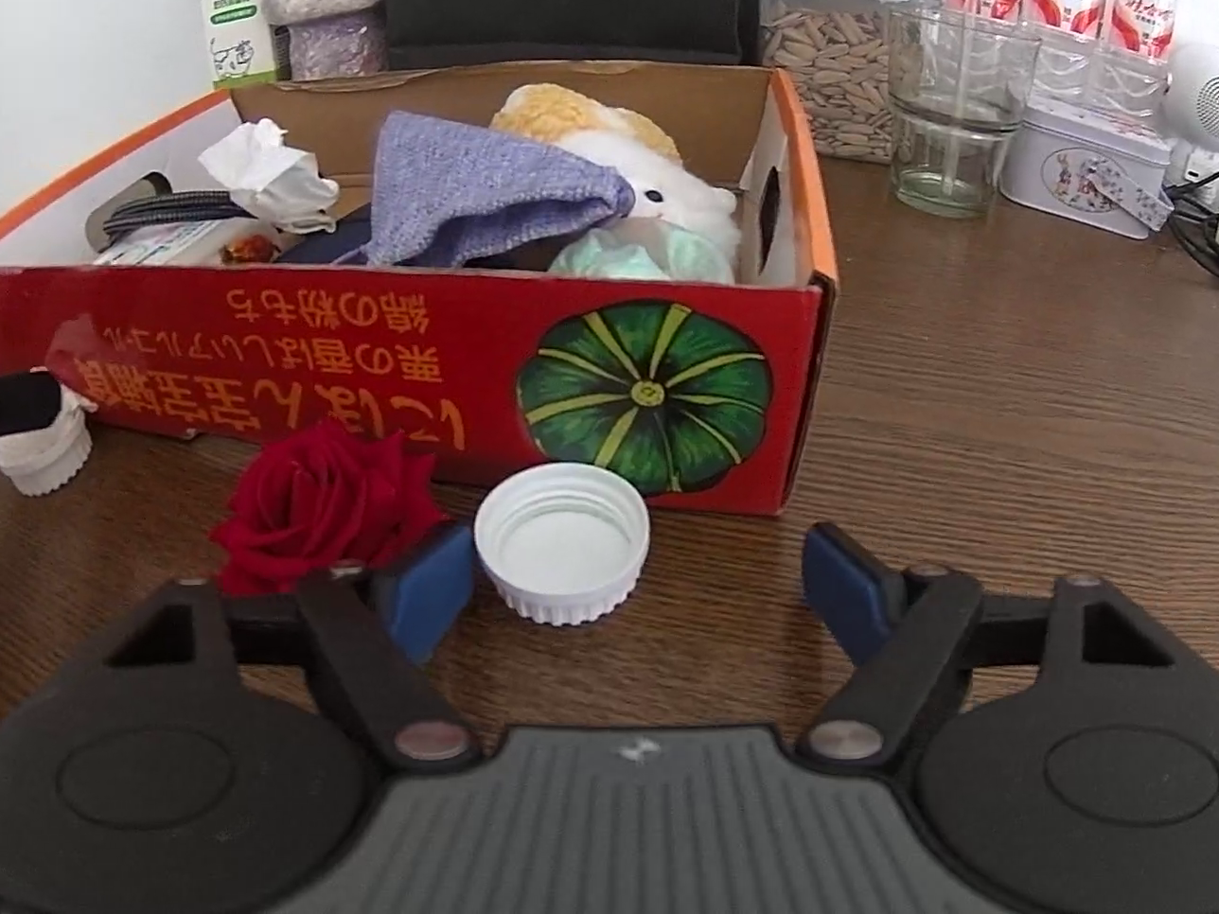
Suppose a depth sensor read the plush toy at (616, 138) as exactly as far away as the cap at (563, 532), and the reading for the cap at (563, 532) was accurate. Was the reading for the plush toy too high or too low? Too low.
Hooking the tissue and towing it rightward across the picture would take it which way, away from the centre or toward the centre? Toward the centre.
Would moving the cap at (563, 532) rightward in the camera view bring it horizontally closer to the tissue? No.
